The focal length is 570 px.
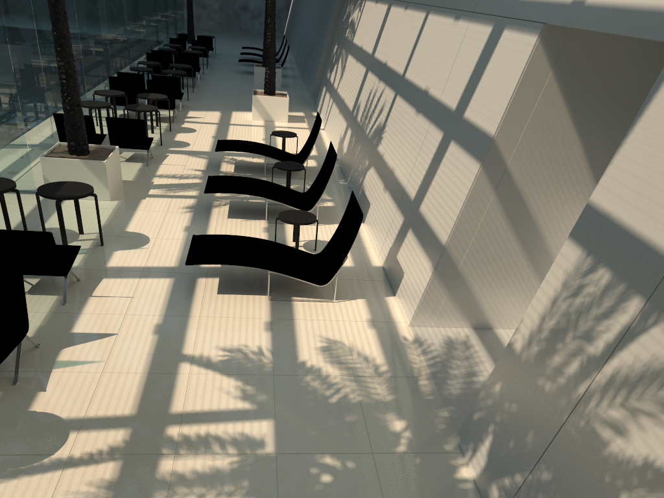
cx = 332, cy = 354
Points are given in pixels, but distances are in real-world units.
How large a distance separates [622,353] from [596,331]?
296mm

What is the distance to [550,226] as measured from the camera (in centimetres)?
622

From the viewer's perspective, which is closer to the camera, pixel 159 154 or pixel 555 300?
pixel 555 300

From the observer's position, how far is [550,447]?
12.6ft

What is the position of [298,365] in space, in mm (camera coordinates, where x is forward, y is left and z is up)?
(5852, 346, -116)

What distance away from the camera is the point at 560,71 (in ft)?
17.6

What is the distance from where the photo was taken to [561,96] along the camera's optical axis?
547 centimetres

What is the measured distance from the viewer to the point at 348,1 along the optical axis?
1608cm

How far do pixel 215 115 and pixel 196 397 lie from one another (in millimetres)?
12854

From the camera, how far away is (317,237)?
8.89 m

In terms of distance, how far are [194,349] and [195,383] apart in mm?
597

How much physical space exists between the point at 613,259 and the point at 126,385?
420 centimetres

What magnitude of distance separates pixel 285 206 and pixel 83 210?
328 cm

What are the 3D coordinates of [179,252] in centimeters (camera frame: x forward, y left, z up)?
(791, 214, 142)

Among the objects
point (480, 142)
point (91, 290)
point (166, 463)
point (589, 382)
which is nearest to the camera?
point (589, 382)

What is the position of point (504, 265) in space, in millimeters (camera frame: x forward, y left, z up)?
(6432, -1966, 1009)

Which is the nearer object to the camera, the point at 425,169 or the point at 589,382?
the point at 589,382

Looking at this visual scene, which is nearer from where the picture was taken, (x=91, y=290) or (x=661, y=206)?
(x=661, y=206)

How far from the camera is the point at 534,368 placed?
4194 mm

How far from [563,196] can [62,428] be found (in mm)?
5431

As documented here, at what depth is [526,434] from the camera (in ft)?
13.5

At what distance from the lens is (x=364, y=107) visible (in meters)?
11.4

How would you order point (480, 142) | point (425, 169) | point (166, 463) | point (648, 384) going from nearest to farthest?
point (648, 384), point (166, 463), point (480, 142), point (425, 169)
